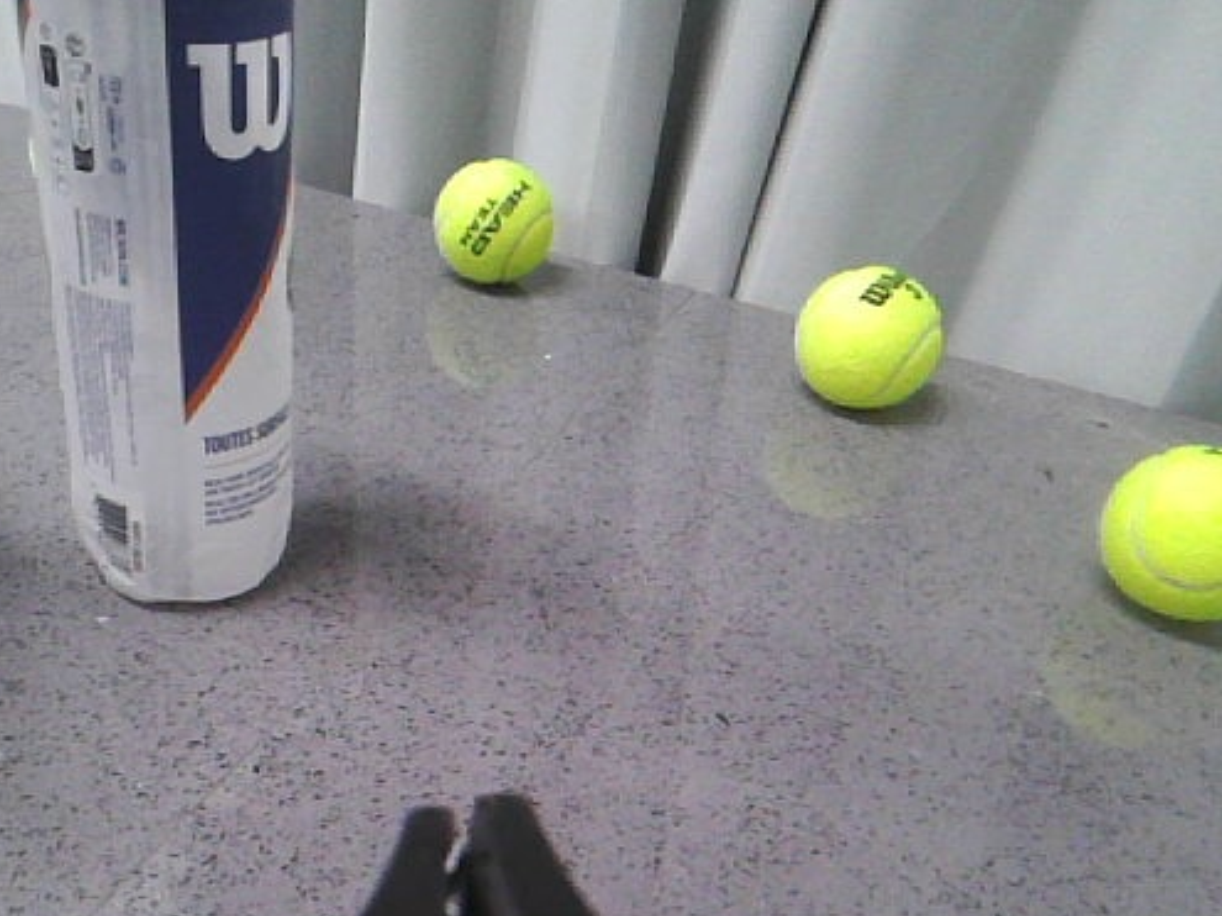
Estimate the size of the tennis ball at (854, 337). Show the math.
True size ≈ 6.5 cm
Opposite edges: (796, 337), (941, 337)
Size in pixels = 941 - 796 = 145 px
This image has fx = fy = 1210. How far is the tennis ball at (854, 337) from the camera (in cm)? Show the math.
Depth = focal length × true size / size in pixels = 1210 × 6.5 / 145 = 54.2 cm
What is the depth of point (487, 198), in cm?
64.1
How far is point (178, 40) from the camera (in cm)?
30.2
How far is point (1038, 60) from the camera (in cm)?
61.3
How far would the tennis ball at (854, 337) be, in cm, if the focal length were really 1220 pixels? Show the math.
Depth = focal length × true size / size in pixels = 1220 × 6.5 / 145 = 54.7 cm
